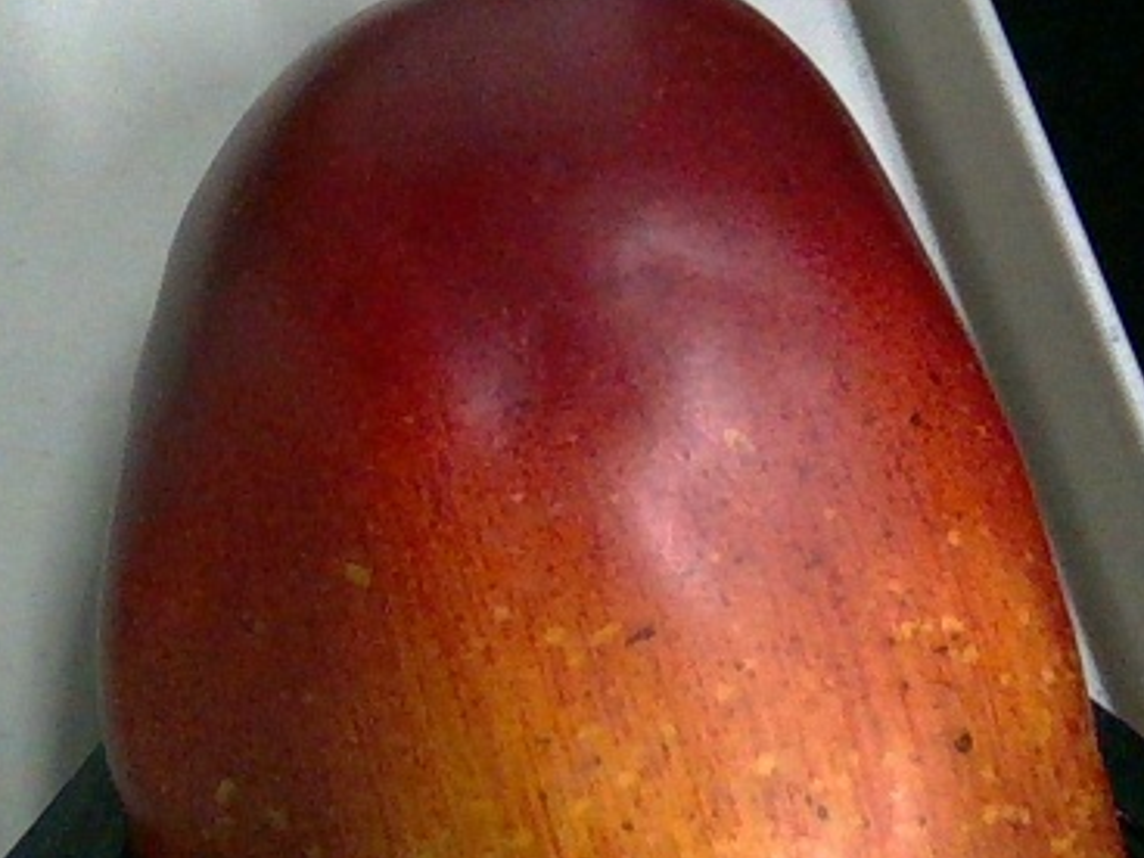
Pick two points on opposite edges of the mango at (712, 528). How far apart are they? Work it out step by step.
Actual span ≈ 5.3 cm
Edge pixels: (122, 528), (1042, 528)
Span in the image = 1042 − 122 = 920 px
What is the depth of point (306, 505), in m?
0.065
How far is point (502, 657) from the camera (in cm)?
6.1
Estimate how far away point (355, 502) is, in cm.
6.4
